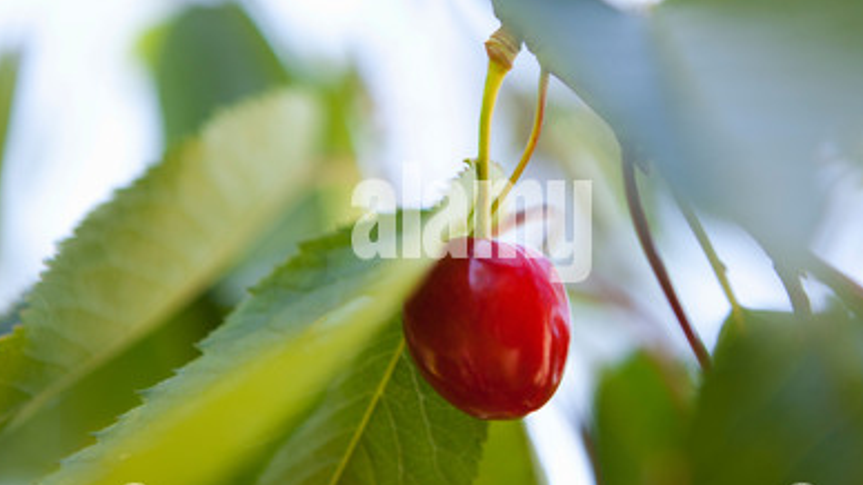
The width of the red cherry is 0.019 metres.
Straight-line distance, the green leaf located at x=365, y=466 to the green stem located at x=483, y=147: 0.040 metres.
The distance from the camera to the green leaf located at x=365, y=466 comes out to 0.184 metres.
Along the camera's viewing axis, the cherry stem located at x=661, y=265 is 0.180 metres out.
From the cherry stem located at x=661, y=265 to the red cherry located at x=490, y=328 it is 0.022 metres.
